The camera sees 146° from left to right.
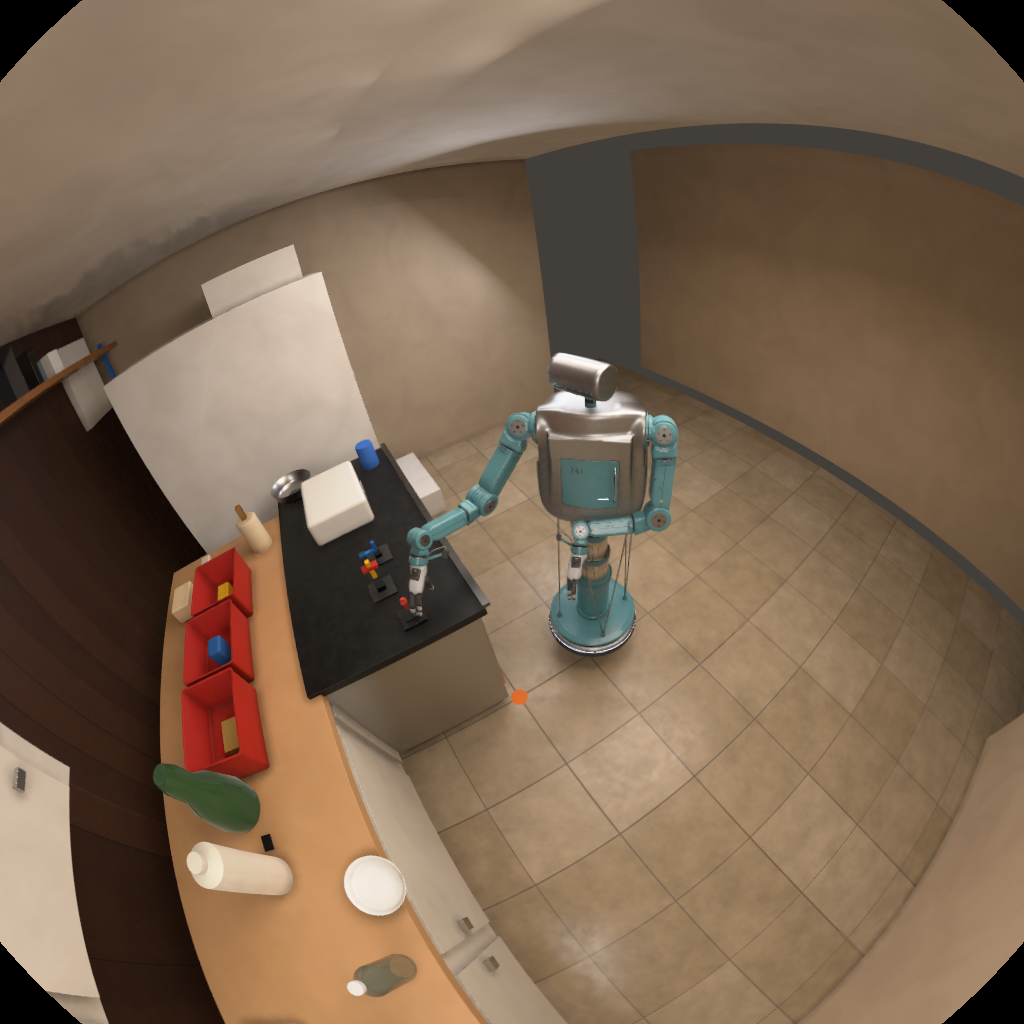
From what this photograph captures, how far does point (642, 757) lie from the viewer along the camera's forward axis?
1636 mm

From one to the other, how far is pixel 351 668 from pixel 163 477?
5.943 feet

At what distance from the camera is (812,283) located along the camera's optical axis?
2.36 metres

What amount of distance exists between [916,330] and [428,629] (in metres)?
3.81

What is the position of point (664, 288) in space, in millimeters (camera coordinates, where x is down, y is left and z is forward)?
(-2539, -1733, 3871)

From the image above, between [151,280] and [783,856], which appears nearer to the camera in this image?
[783,856]

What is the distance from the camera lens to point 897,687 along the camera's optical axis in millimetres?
1447

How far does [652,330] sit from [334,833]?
5.25 meters

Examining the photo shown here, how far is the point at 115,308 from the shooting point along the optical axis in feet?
5.43

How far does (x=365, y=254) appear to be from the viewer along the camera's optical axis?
2.56 metres

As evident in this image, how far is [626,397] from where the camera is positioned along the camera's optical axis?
4.188 ft

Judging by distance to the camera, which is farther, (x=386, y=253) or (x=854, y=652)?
(x=386, y=253)

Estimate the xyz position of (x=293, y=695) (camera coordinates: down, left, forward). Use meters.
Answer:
(0.648, 0.771, 1.177)

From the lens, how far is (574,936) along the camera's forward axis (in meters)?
1.02

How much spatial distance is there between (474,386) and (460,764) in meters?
3.18

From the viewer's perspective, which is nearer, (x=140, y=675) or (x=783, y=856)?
(x=783, y=856)

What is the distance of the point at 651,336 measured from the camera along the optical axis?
444.7 cm

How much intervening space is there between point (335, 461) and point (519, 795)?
219.3 cm

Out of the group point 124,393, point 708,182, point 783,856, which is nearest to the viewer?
point 783,856

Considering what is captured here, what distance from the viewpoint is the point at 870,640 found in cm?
172.8

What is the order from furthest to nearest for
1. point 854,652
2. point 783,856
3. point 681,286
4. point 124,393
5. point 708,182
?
point 681,286 → point 708,182 → point 854,652 → point 124,393 → point 783,856

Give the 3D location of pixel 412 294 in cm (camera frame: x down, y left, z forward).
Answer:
(-180.5, 82.6, 294.4)

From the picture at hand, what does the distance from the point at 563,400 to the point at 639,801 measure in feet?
5.83
